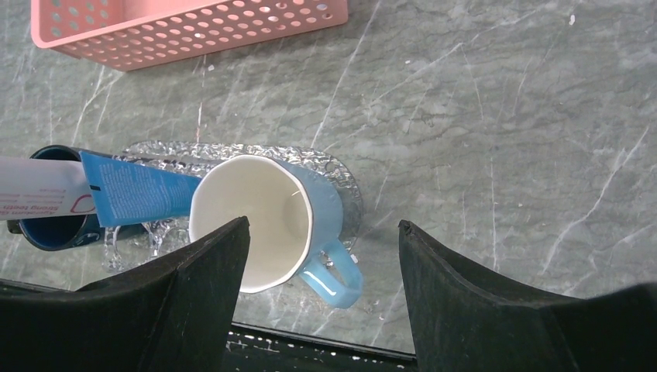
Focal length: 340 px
**From which side should air be blown at the blue toothpaste to move it toward the photo's middle, left or right?**
left

**Scanning the picture left to right like English text, which would you reach first, the light-blue handle or the blue toothpaste?**
the blue toothpaste

**Quick one, camera's view: which side of the dark blue mug at 51,226 is closer to the gripper, left or right?**
right

**Tap the light-blue handle on its side nearest the dark blue mug at 51,226. Does it scoot right or left as the camera sees it?**
right

**Suppose the white mug at 259,187 were carried across to the other side of the gripper. Would the gripper then be to the left of it, as the camera sees it?**
yes

**Pulled directly away from the camera, would the light-blue handle lead the way ahead of the dark blue mug at 51,226?**
no

